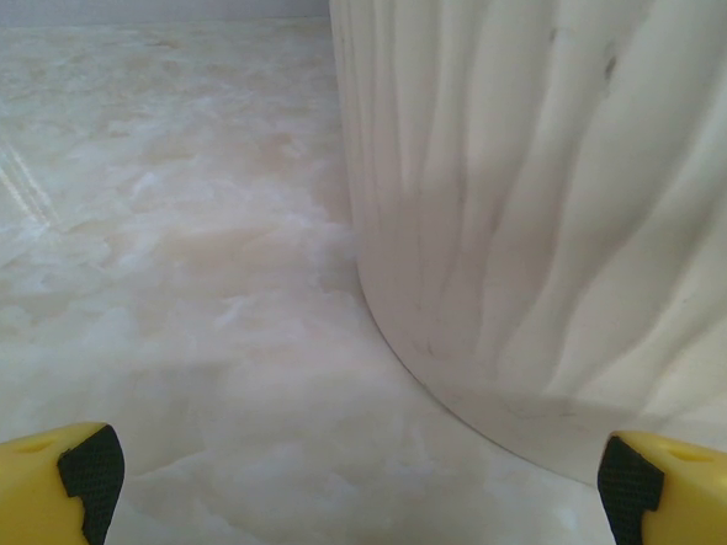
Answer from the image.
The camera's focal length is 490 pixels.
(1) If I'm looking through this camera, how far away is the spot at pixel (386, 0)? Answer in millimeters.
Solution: Around 94 mm.
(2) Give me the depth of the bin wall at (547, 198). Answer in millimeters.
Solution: I'd say 85 mm.
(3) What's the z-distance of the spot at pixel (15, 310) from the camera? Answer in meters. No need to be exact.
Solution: 0.20 m or so.
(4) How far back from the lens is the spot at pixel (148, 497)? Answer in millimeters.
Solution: 150 mm or so.
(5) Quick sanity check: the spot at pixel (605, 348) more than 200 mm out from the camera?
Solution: no
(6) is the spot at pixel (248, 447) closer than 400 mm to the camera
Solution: yes
